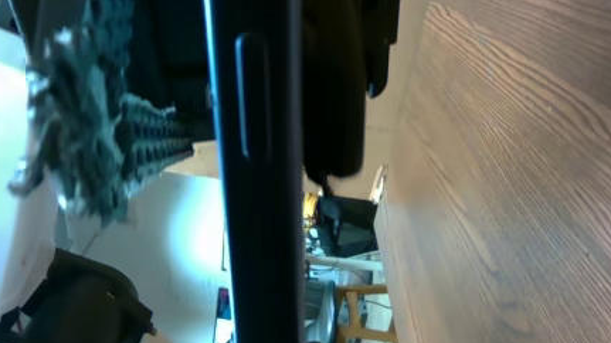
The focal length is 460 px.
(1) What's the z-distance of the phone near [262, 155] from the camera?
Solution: 53 mm
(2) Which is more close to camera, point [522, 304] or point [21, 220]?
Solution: point [21, 220]
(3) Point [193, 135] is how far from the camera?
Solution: 127 mm
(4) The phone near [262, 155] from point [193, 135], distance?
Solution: 79 mm
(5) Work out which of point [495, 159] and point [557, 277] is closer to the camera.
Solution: point [557, 277]
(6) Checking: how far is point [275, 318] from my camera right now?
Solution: 59 mm
